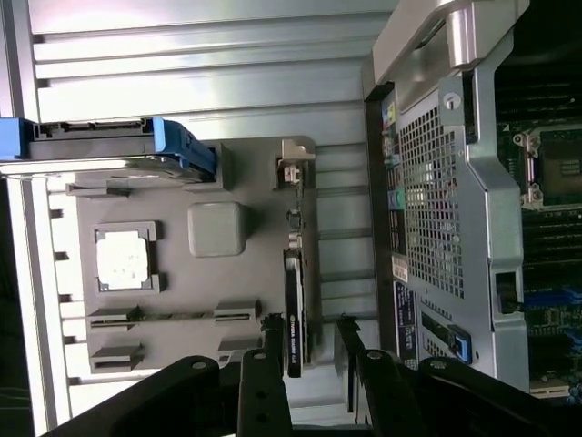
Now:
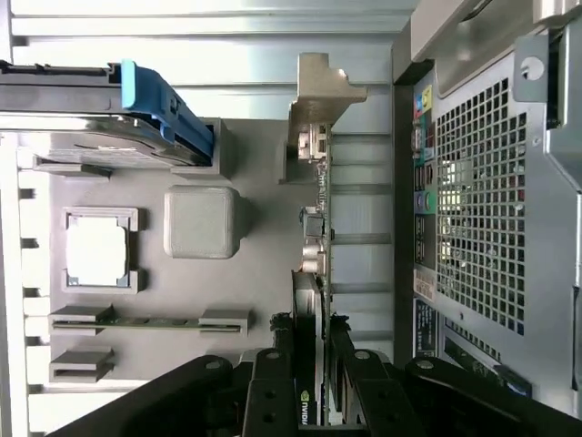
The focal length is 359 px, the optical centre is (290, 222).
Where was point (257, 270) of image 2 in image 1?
[259, 266]
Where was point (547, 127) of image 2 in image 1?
[467, 143]
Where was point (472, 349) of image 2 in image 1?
[436, 316]
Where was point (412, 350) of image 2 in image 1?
[395, 326]
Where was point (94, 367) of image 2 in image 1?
[128, 358]
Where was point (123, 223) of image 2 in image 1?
[143, 235]
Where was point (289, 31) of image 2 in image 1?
[273, 60]
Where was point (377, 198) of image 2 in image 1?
[357, 197]
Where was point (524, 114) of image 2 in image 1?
[452, 132]
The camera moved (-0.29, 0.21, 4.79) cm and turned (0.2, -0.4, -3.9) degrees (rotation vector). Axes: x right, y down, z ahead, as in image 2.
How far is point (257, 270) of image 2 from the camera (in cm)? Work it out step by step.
Match in image 1: (259, 266)
Lens distortion: small
With the camera's turn undone = (259, 266) rotated by (-0.2, 0.4, 3.9) degrees = (259, 265)
Shift in y = 265 − 270 = -5 px, too small to triangulate
Depth by eye ≈ 28.1 cm
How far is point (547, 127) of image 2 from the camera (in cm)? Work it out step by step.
Match in image 1: (467, 143)
Lens distortion: small
With the camera's turn undone = (467, 143) rotated by (-0.2, 0.4, 3.9) degrees = (475, 156)
Shift in x = 475 − 547 = -72 px
Pixels from centre = 475 − 290 = 185 px
Depth = (focal length × move right − pixels from centre × move ahead) ÷ shift = (359 × (-0.29) − 185 × 4.79) ÷ (-72) = (-104.11 − 886.15) ÷ (-72) = -990.26 ÷ (-72) = 13.8 cm
